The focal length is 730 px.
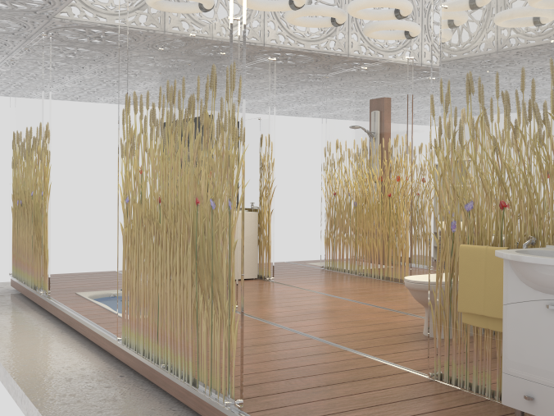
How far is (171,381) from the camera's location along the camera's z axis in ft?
14.1

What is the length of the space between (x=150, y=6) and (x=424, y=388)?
281 centimetres

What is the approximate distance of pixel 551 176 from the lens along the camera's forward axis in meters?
3.38

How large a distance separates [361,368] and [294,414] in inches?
38.6

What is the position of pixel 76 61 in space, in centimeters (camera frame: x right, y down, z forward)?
(-275, -201, 1011)

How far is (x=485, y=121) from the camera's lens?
3746 millimetres

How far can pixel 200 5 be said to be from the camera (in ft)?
12.6

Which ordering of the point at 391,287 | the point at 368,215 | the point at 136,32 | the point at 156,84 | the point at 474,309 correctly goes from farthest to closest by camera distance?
1. the point at 368,215
2. the point at 391,287
3. the point at 136,32
4. the point at 156,84
5. the point at 474,309

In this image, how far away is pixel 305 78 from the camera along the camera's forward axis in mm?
11266

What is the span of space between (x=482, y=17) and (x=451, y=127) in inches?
23.8

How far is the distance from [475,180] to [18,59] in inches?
247

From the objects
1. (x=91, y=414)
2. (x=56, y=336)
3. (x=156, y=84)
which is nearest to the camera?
(x=91, y=414)

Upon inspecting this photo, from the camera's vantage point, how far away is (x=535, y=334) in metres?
3.08

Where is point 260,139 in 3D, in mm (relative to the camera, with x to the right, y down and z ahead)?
(-197, -805, 8601)

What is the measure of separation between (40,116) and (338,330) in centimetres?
381

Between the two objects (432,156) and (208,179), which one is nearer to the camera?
(208,179)

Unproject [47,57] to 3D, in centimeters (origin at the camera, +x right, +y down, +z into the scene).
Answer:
(-231, -152, 742)

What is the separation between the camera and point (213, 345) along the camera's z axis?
3729mm

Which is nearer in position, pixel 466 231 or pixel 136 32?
pixel 466 231

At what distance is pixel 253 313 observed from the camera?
251 inches

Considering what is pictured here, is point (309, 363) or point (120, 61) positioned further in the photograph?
point (120, 61)

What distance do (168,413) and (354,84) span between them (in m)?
5.89

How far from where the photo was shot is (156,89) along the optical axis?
175 inches
